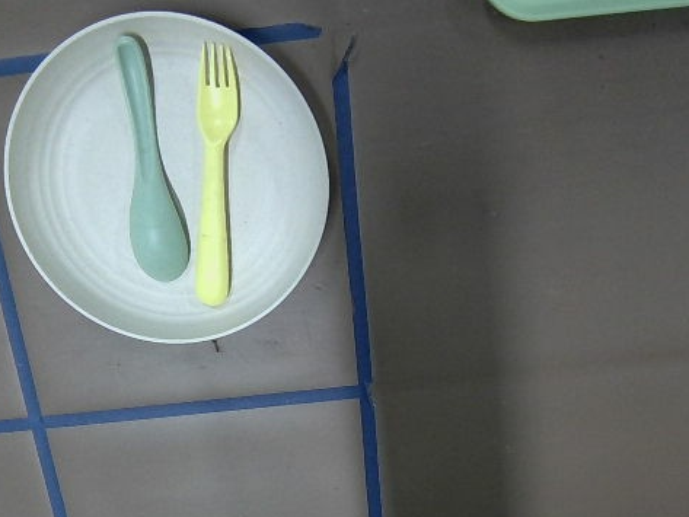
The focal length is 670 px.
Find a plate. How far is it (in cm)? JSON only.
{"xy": [75, 163], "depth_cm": 43.6}
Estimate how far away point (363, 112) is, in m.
0.427
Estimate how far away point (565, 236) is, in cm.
44.7
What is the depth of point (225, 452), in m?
0.493
